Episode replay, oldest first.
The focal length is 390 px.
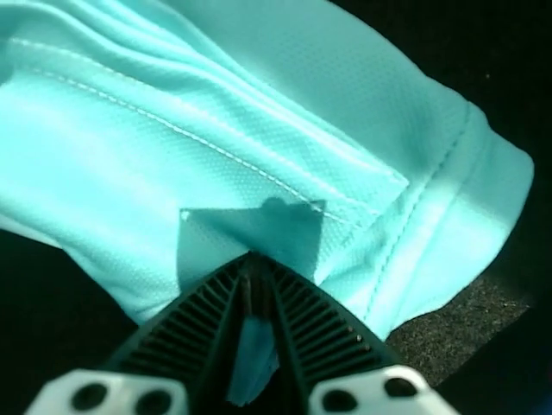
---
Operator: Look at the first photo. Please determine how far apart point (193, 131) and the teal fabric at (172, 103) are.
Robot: 1.0 centimeters.
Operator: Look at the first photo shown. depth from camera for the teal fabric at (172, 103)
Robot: 11.8 centimeters.
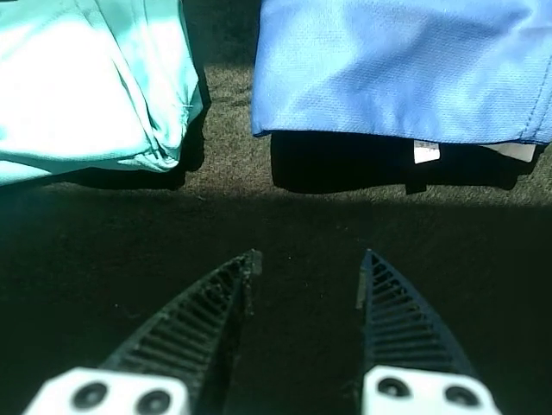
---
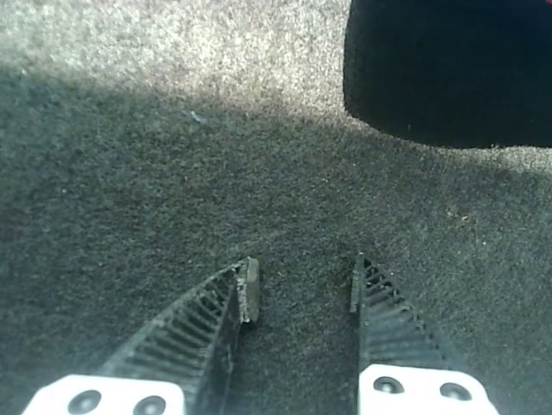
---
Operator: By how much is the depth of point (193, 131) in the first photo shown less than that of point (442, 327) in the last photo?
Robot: 2.1 centimeters.
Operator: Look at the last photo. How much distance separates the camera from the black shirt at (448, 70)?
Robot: 13.0 centimeters.
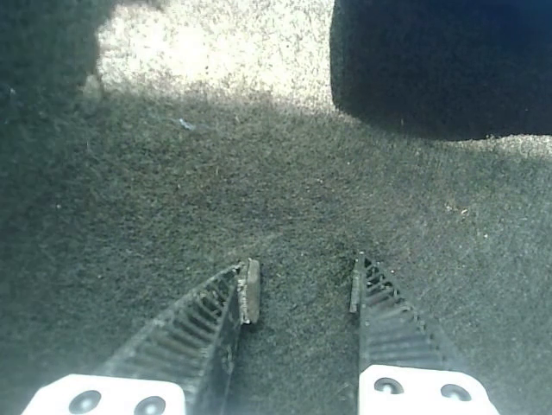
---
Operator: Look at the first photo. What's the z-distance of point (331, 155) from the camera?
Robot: 11.9 centimeters.
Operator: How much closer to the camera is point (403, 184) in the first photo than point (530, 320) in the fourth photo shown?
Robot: 2.2 centimeters.
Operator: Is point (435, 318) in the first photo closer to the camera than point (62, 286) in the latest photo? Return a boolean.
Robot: False
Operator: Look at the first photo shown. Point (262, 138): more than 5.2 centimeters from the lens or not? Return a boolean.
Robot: True
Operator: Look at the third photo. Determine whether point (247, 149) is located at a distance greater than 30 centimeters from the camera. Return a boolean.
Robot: False
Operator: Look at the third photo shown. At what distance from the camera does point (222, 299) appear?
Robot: 10.6 centimeters.
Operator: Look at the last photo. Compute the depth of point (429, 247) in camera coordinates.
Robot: 13.8 centimeters.
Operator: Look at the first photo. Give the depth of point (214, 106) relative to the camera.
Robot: 11.7 centimeters.
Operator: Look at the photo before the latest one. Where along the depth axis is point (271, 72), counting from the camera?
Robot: 13.2 centimeters.
